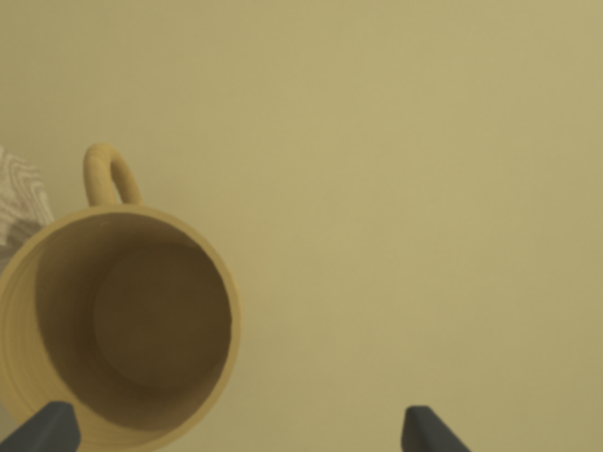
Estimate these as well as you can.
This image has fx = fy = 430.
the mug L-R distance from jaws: left by 7.8 cm
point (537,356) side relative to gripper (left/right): right
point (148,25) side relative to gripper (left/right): left
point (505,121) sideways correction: right by 14.5 cm
